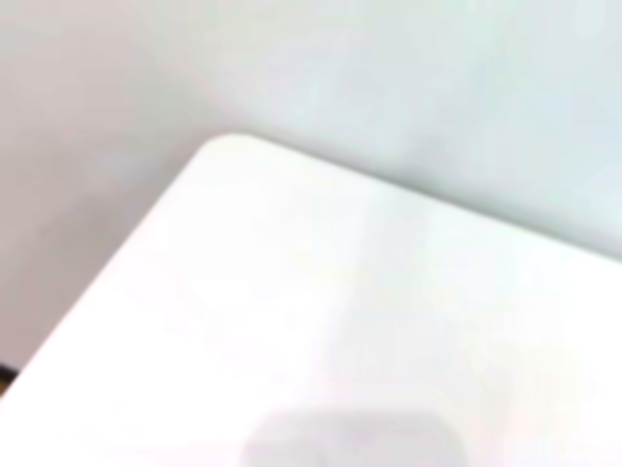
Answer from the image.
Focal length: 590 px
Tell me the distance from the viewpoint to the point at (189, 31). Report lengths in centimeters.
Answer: 35.1 cm
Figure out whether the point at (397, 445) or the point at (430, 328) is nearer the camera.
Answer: the point at (397, 445)
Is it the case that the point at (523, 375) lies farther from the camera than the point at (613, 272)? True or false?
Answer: false
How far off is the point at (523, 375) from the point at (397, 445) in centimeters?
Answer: 8.2 cm
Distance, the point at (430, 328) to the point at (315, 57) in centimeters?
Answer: 16.6 cm
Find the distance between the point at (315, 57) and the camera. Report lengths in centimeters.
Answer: 34.2 cm
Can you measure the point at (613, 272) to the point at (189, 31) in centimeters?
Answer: 29.7 cm
